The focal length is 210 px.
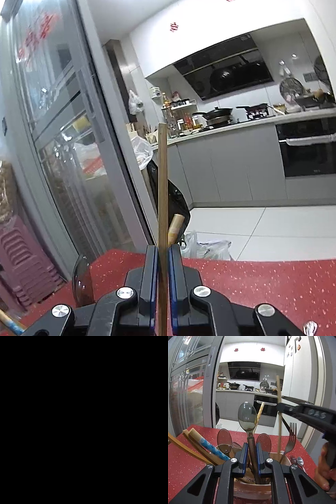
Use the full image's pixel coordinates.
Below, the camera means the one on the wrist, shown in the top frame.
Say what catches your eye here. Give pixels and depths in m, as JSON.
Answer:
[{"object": "single wooden chopstick", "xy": [163, 184], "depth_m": 0.138}]

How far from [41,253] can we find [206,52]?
87.15 inches

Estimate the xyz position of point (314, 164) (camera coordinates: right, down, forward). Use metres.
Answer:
(1.148, -0.076, 1.353)

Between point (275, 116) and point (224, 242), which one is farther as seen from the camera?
point (275, 116)

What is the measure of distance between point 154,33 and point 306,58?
1.582m

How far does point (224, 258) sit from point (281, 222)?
70.6cm

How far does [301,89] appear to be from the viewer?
5.255ft

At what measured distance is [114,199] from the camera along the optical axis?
0.771m

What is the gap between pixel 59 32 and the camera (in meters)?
0.527

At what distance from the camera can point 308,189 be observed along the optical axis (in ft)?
4.715

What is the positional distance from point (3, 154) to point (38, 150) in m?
0.555

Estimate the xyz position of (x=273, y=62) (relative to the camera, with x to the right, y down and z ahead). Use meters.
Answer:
(1.026, -1.075, 1.710)

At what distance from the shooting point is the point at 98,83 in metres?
0.504

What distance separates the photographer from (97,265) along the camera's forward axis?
21.58 inches

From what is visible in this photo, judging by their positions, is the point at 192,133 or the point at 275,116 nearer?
the point at 275,116

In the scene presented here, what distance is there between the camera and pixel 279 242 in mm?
1206

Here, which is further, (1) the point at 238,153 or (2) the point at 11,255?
(1) the point at 238,153

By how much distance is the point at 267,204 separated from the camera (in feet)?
5.648
